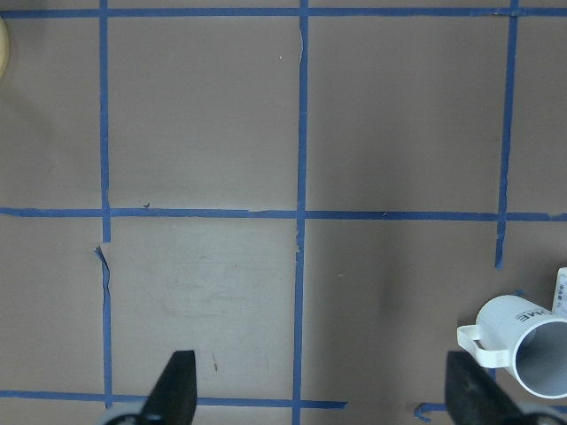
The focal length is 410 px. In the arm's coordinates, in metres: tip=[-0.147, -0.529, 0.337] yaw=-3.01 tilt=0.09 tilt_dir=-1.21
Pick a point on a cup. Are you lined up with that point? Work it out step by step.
Cup: at (523, 336)
Where the gripper would land: (304, 254)
Gap right in the image ≈ 0.210 m
Gap up in the image ≈ -0.073 m
Image right, in the arm's axes = (cos(yaw), sin(yaw)) = (cos(-3.01), sin(-3.01)) = (-0.991, -0.131)
Image up, in the arm's axes = (-sin(yaw), cos(yaw)) = (0.131, -0.991)
Move = gap right × image right + gap up × image up = 0.210 × (-0.991, -0.131) + (-0.073) × (0.131, -0.991) = (-0.218, 0.045) m
Goal = tip + move = (-0.147, -0.529) + (-0.218, 0.045) = (-0.365, -0.484) m
Distance to move = √((-0.218)² + 0.045²) = 0.223 m
Lined up (within 0.02 m)? 0.223 ≥ 0.02, so no
